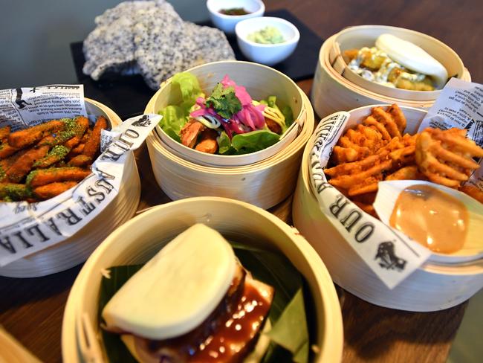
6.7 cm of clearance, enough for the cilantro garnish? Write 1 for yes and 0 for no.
1
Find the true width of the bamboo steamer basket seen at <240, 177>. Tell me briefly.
Around 15.5 cm across.
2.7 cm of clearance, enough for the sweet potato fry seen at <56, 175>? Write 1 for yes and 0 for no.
1
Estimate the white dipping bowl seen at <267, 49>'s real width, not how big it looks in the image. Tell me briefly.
roughly 7.6 cm
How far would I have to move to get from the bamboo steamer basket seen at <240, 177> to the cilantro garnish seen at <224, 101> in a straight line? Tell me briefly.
Close to 8.1 cm.
